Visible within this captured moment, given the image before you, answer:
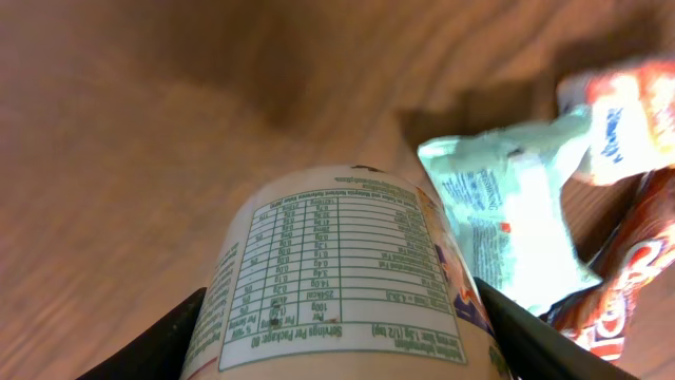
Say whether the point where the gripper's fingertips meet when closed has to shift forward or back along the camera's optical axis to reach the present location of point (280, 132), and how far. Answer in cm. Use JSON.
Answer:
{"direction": "forward", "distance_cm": 9.1}

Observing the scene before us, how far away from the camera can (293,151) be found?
188 millimetres

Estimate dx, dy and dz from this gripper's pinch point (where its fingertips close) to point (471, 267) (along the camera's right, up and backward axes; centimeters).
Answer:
(7.6, -0.9, -9.3)

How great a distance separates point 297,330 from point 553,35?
0.211 m

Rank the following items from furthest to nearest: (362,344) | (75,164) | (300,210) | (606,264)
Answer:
(606,264) > (75,164) > (300,210) > (362,344)

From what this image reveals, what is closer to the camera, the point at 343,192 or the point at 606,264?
the point at 343,192

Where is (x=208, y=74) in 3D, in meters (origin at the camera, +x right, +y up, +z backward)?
(-0.065, 0.059, -0.176)

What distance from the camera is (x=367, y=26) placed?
0.585 ft

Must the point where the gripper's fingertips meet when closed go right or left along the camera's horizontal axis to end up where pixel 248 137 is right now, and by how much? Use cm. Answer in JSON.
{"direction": "left", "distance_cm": 4.6}

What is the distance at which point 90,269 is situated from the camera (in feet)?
0.628

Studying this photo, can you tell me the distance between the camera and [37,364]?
0.657 ft

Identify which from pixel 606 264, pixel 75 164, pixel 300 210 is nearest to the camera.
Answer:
pixel 300 210

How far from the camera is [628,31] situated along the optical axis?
0.627 feet

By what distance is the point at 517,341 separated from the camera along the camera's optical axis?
7.3cm

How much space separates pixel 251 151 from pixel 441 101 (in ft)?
0.355

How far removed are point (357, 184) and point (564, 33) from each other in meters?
0.178

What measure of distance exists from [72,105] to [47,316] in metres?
0.122

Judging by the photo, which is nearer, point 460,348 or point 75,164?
point 460,348

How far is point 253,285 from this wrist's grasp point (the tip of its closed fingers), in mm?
32

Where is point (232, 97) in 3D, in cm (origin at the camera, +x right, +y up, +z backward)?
(-5.4, 4.8, -18.0)

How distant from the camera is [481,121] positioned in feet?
0.638

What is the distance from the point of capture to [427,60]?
0.185m

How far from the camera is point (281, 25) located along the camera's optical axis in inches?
6.87

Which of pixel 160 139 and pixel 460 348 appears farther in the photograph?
pixel 160 139

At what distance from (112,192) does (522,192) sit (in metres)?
0.211

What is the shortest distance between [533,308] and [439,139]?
0.108 m

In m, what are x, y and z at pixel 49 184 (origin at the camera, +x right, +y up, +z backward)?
(-0.152, 0.002, -0.180)
